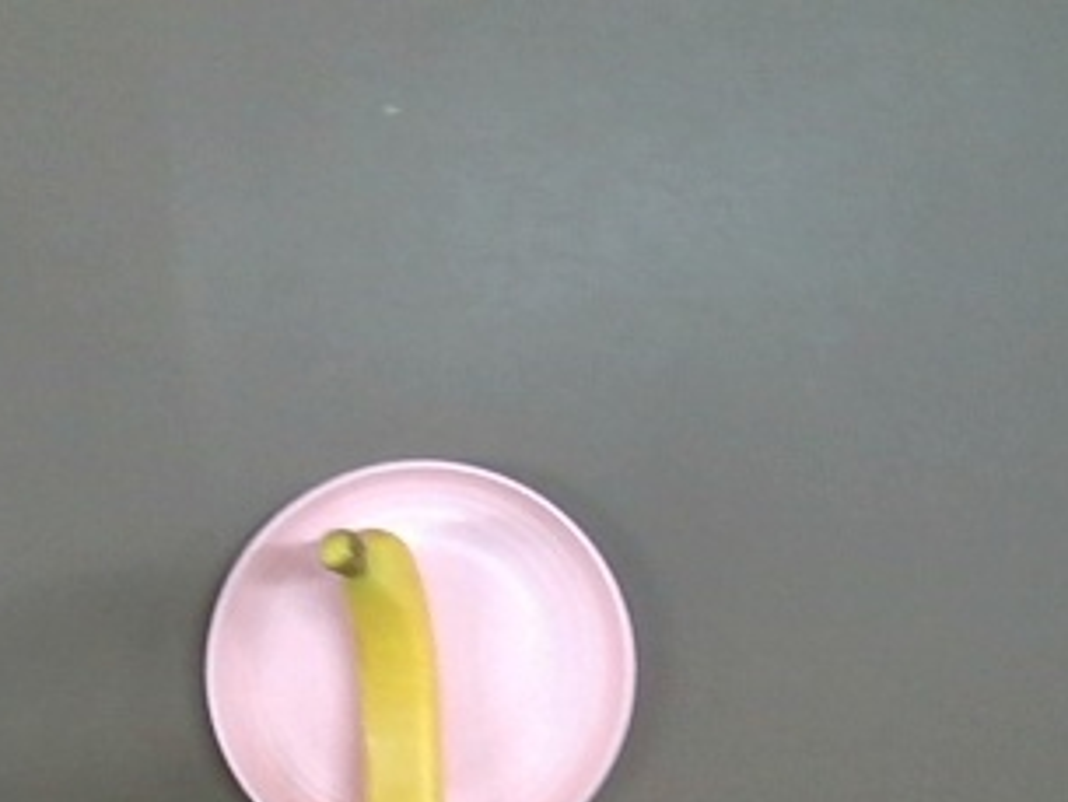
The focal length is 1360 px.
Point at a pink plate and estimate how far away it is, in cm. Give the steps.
Location: (530, 611)
Endpoints: (208, 668), (635, 668)
Size in the image = 635 − 208 = 427 px
True size ≈ 19.8 cm
Distance = focal length × true size / size in the image = 1360 × 19.8 / 427 = 63.1 cm
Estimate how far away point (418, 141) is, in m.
0.617
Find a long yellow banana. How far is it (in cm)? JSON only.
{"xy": [397, 670], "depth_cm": 60.2}
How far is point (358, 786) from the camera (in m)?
0.649
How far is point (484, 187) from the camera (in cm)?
62.1
